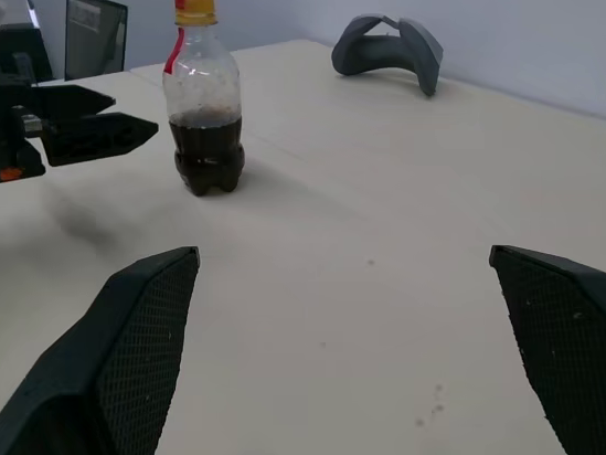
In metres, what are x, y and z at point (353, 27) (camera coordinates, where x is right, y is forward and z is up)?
(0.078, 0.655, 0.307)

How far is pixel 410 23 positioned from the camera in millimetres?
609

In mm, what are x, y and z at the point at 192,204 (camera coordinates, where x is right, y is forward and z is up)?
(-101, 396, 21)

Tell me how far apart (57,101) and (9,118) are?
3.7cm

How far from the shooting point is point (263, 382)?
0.247 metres

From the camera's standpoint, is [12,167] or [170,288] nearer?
[170,288]

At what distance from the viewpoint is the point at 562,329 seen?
0.077 meters

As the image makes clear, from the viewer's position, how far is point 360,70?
71.8cm

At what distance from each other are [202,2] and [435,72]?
404 millimetres

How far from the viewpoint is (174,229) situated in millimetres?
366

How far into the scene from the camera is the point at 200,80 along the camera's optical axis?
1.073ft

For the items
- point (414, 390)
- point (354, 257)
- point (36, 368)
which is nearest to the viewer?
point (36, 368)

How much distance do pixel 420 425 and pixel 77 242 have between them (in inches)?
11.13

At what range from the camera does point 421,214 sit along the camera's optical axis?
1.275 ft

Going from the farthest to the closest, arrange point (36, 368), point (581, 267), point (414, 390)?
point (414, 390)
point (581, 267)
point (36, 368)

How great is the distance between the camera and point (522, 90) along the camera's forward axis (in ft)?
2.154

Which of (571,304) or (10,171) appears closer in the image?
(571,304)

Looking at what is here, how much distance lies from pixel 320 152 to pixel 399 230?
0.157m

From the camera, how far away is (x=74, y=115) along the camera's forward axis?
11.95 inches

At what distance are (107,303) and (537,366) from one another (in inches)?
3.13

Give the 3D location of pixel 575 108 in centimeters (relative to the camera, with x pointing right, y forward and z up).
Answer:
(39.3, 61.8, 17.2)

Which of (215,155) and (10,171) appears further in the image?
(215,155)
